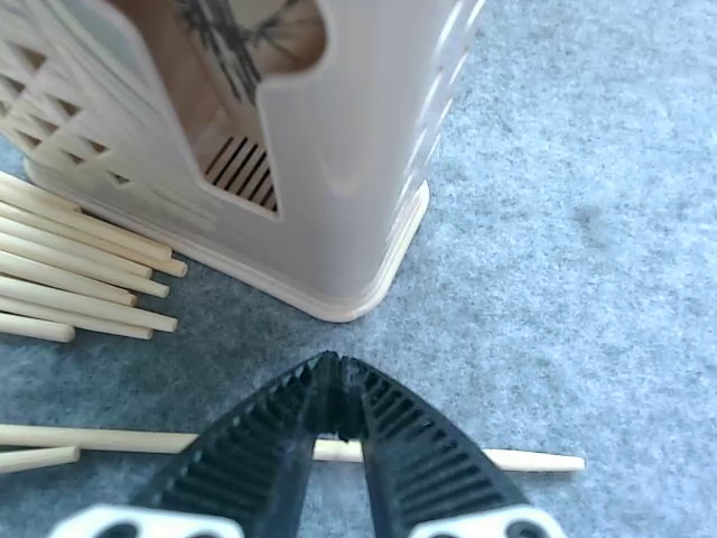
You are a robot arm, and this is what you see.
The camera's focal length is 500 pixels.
(1) Tell me the distance between the camera and point 549,372. Use millimetres.
Solution: 171
(2) Please tell me the depth of point 426,76 as seen from the camera. Use millimetres.
Solution: 86
(3) Please verify whether the lens is less than 300 millimeters from the single chopstick at 527,457. True or false?
Solution: true
(4) Point 421,30 nearer to the lens than point 254,376? True or false?
Solution: true
